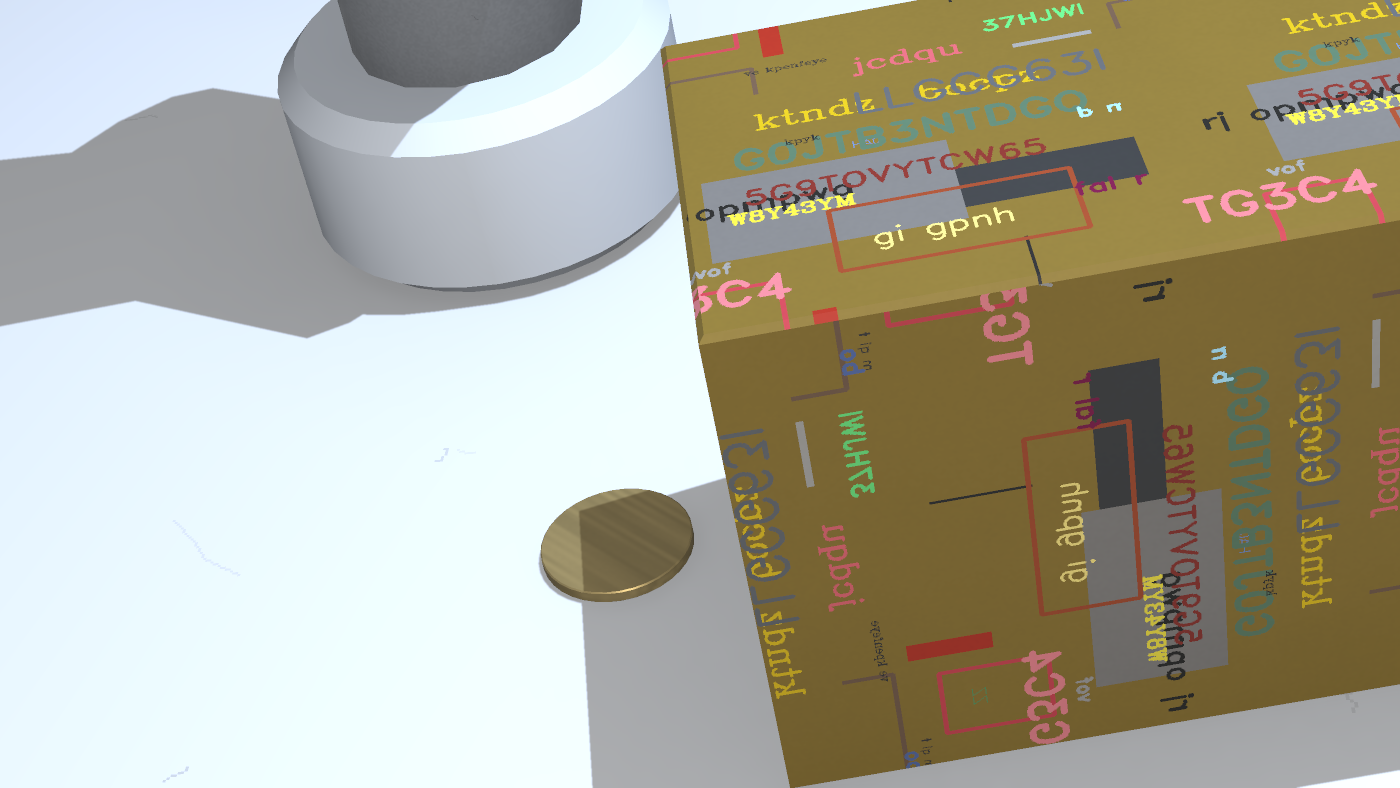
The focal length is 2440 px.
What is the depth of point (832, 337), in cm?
27.8
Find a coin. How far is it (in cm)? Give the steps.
Location: (617, 545)
Opposite edges: (543, 563), (691, 526)
Apparent size = √((691 − 543)² + (563 − 526)²) = 153 px
True size ≈ 2.3 cm
Distance = focal length × true size / apparent size = 2440 × 2.3 / 153 = 36.7 cm
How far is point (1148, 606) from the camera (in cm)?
30.8
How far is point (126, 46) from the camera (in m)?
0.515
